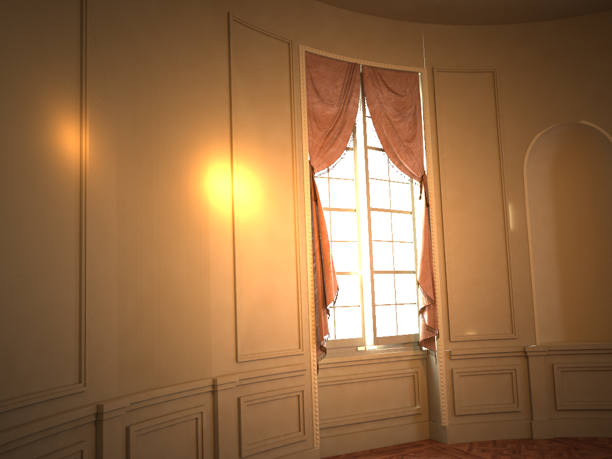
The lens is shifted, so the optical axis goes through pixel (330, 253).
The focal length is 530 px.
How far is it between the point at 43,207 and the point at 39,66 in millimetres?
727

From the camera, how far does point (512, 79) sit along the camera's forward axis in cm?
556

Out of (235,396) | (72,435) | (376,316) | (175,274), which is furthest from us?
(376,316)

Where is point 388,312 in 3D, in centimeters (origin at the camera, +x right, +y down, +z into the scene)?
(57, 58, 521)

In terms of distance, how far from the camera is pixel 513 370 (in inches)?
207

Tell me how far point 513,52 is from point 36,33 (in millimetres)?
4591

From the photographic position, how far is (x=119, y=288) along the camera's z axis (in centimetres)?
319

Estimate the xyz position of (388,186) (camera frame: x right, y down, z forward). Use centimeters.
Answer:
(59, -69, 539)

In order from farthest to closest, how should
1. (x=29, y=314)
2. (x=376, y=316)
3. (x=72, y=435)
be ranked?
(x=376, y=316) → (x=72, y=435) → (x=29, y=314)

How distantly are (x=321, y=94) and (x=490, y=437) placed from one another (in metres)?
3.66

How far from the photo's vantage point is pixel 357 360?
5.04m

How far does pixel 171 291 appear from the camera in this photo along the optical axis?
142 inches

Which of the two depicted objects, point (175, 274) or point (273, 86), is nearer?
point (175, 274)

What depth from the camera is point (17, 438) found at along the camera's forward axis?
7.71 feet

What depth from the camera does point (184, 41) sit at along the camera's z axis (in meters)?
3.92

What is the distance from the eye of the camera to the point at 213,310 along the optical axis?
3.91m

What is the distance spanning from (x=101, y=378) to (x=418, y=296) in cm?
329

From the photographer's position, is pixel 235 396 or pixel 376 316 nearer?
pixel 235 396

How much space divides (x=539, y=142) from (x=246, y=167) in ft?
10.6

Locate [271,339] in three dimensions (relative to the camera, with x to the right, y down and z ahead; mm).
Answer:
(-486, 702, 4335)

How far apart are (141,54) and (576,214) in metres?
4.62

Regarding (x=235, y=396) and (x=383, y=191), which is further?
(x=383, y=191)

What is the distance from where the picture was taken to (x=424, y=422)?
5308 millimetres
